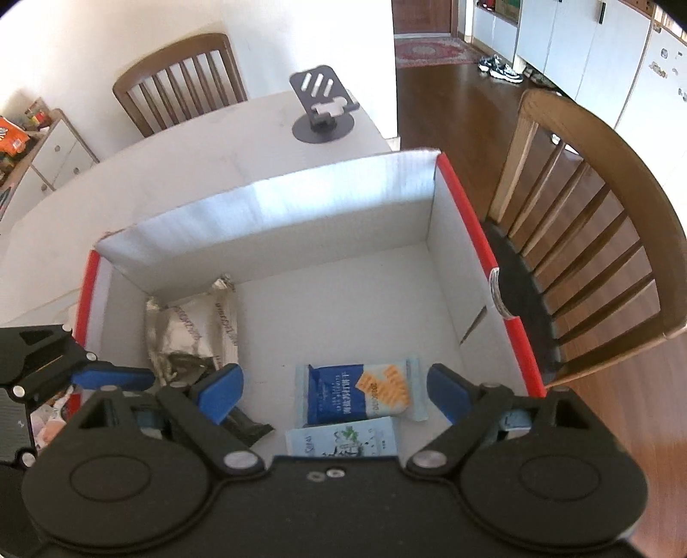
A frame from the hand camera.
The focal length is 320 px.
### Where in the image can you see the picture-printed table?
I can't spot any picture-printed table.

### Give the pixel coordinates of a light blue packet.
(343, 437)

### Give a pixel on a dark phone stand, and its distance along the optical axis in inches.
(323, 107), 13 inches

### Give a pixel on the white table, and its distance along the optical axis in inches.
(193, 171), 15 inches

